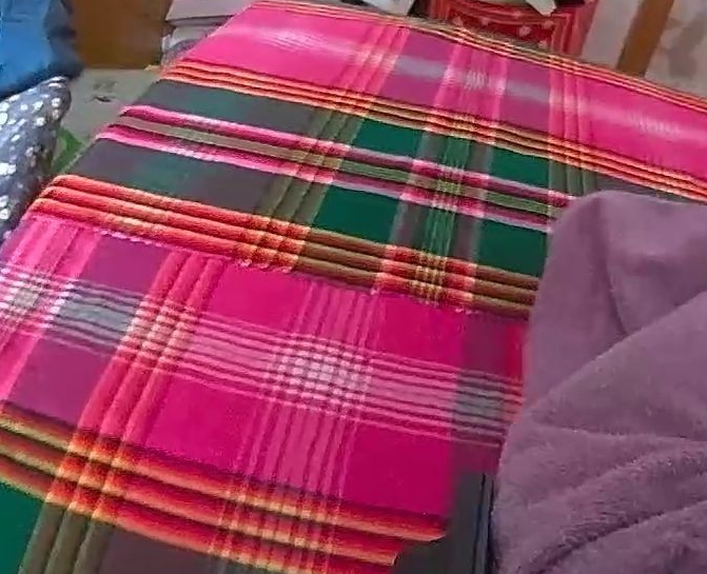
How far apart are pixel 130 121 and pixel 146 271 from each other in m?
0.13

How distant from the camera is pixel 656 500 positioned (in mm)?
89

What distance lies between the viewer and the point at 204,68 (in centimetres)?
41.1

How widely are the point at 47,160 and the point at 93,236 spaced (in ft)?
0.59

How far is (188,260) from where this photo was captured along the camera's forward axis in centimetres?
28.1

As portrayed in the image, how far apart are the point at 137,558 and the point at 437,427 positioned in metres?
0.12

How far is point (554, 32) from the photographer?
1.01 m

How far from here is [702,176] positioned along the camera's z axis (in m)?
0.39

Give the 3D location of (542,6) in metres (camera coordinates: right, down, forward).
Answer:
(0.289, -0.469, 0.974)

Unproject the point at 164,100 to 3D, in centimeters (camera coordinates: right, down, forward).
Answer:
(-12.0, -11.3, 37.9)

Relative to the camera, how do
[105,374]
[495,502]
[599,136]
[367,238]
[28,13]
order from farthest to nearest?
[28,13], [599,136], [367,238], [105,374], [495,502]

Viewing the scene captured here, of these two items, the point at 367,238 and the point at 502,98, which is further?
the point at 502,98

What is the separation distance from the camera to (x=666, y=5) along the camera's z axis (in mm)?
1153

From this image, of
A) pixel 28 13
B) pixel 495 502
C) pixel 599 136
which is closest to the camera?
pixel 495 502

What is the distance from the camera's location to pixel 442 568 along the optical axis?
0.09 metres

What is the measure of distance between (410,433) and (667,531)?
152 millimetres

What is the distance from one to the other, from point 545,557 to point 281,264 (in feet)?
0.69

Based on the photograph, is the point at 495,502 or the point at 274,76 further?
the point at 274,76

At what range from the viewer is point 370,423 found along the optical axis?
23.1cm

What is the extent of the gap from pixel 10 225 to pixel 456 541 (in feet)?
1.22

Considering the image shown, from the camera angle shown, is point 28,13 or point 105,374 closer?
point 105,374

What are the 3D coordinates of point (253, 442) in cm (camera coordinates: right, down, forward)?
(-3.6, 5.3, 22.2)

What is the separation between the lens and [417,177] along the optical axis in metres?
0.34
